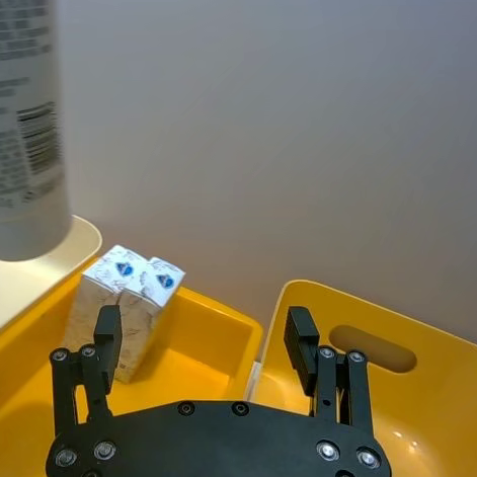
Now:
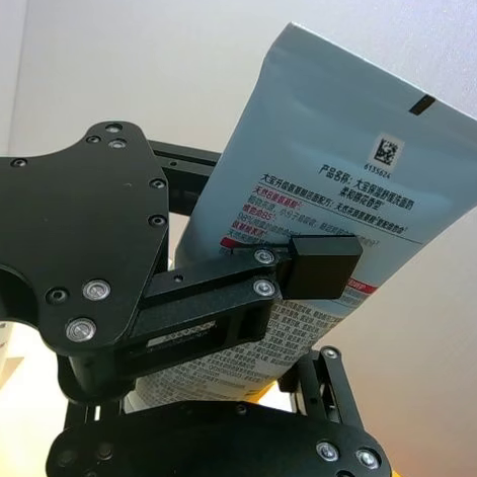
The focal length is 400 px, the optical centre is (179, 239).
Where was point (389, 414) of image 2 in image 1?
[218, 263]
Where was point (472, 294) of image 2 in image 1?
[253, 129]
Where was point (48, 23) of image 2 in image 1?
out of view
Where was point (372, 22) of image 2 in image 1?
out of view
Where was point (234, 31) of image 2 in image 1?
out of view
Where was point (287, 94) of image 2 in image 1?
out of view
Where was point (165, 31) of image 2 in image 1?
out of view
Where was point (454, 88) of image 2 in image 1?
out of view
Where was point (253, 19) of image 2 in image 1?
out of view
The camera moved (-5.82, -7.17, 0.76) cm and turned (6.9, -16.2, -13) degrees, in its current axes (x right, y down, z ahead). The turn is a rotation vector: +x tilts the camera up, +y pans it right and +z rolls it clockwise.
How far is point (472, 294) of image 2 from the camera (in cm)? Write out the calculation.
Match in image 1: (253, 129)
Lens distortion: small
Corrected for the turn = (253, 129) rotated by (-6.9, 16.2, 13) degrees = (396, 205)
Shift in y = 205 - 294 = -89 px
Pixels from centre = 205 - 239 = -34 px
Depth = (focal length * move down - pixels from centre * move ahead) / shift = (400 * (-7.17) - (-34) * 0.76) / (-89) = (-2868 - (-25.84)) / (-89) = -2842.16 / (-89) = 31.9 cm
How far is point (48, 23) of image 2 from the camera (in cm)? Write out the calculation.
Match in image 1: out of view, so can't triangulate
Depth by eye ≈ 59.5 cm
